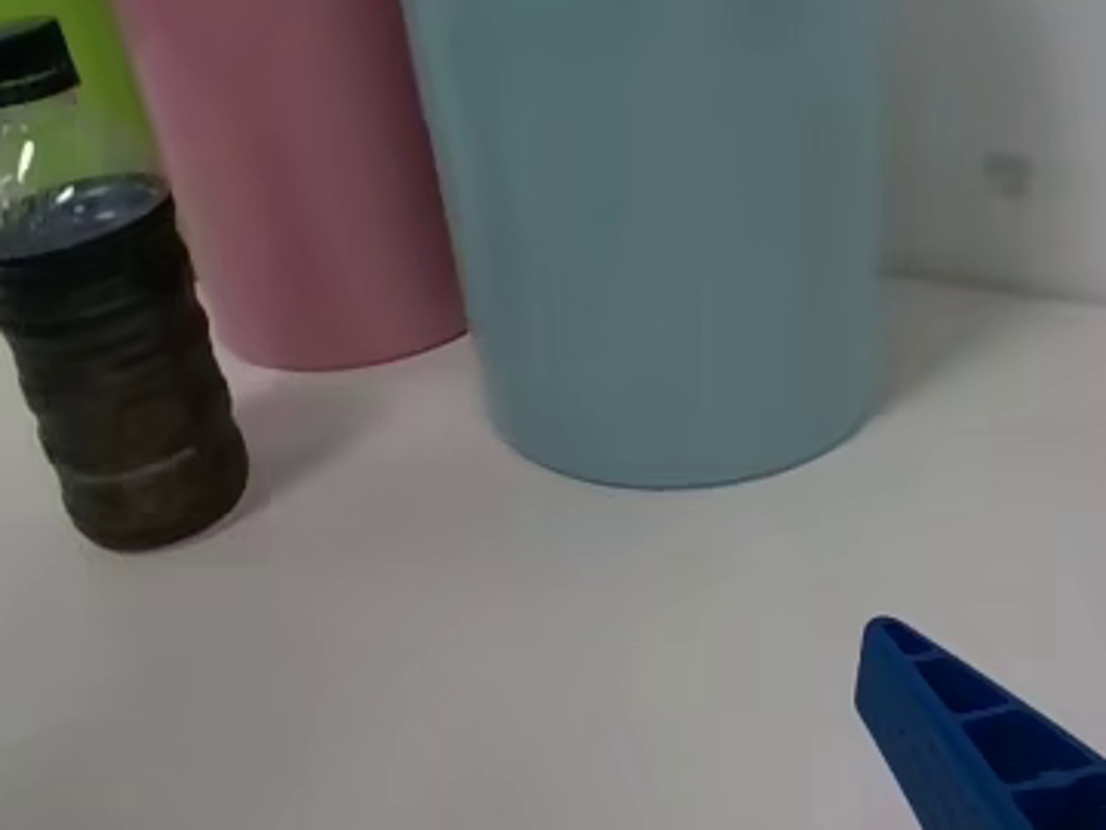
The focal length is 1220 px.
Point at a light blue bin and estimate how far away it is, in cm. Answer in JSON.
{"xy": [646, 53], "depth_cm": 33.6}
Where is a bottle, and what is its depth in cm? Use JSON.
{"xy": [81, 250], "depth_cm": 37.9}
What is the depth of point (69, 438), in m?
0.414
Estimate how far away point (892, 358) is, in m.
0.453
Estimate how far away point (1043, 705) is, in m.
0.299
